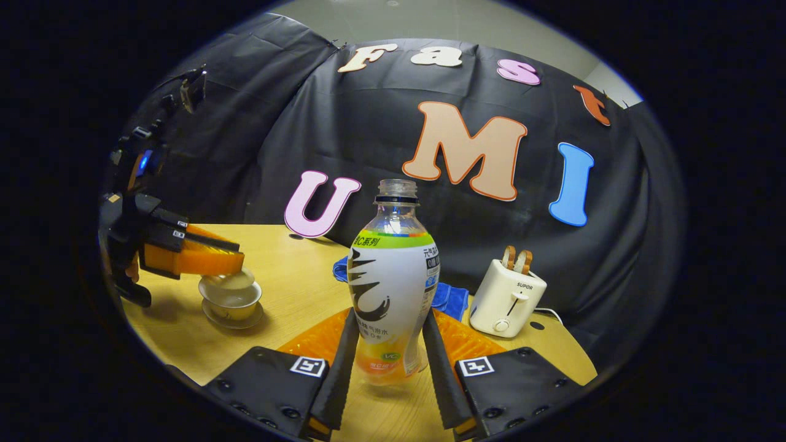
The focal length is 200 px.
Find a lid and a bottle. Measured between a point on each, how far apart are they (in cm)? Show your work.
Lid: pixel (228, 280), depth ≈ 15.8 cm
Bottle: pixel (393, 288), depth ≈ 10.4 cm
Gap across the image ≈ 19.0 cm
Depth gap = 15.8 − 10.4 = 5.4 cm
Straight-line distance = √(gap across the image² + depth gap²) = √(19.0² + 5.4²) = 19.8 cm
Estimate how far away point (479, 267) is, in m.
0.598
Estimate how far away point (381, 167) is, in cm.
68.7
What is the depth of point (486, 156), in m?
0.534
